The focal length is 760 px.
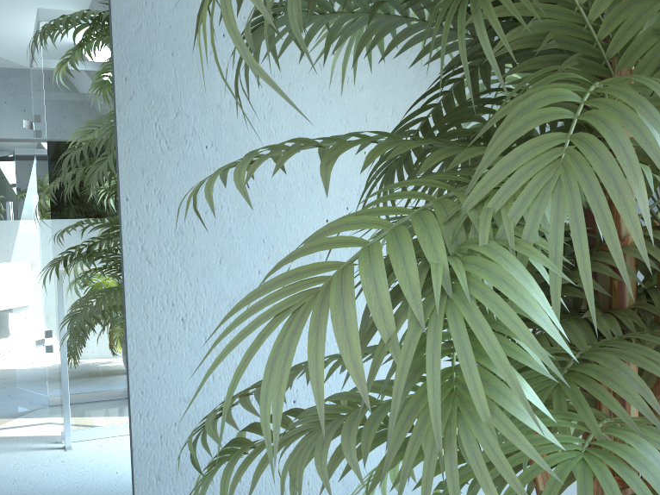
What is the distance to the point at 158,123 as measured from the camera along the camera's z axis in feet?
5.52

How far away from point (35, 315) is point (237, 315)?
0.43 meters

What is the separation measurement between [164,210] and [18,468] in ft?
2.04

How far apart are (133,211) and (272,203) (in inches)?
12.7

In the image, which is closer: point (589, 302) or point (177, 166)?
point (589, 302)

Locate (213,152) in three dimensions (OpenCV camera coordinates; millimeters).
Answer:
(-264, -215, 1733)

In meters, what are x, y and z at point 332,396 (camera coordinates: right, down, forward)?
(0.00, 0.14, 0.72)

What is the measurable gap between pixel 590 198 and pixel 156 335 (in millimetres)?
1293

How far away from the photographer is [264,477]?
1774 millimetres

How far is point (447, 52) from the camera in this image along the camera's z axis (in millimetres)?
998

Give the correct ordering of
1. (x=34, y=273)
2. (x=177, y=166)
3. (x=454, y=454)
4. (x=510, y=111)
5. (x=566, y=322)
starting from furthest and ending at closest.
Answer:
(x=177, y=166), (x=34, y=273), (x=566, y=322), (x=510, y=111), (x=454, y=454)

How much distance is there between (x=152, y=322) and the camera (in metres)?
1.67

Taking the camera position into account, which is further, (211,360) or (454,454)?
(211,360)

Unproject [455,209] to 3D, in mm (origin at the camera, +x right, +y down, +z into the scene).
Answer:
(95, -28, 585)

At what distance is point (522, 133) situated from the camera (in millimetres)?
576

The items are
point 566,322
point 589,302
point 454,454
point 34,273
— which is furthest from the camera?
point 34,273

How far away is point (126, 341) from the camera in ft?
5.46

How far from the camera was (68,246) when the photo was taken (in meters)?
1.62

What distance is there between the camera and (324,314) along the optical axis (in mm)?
502

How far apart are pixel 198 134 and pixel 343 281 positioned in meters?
1.27

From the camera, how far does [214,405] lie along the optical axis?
68.0 inches

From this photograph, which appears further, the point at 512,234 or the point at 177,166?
the point at 177,166

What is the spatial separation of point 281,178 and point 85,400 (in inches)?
26.1
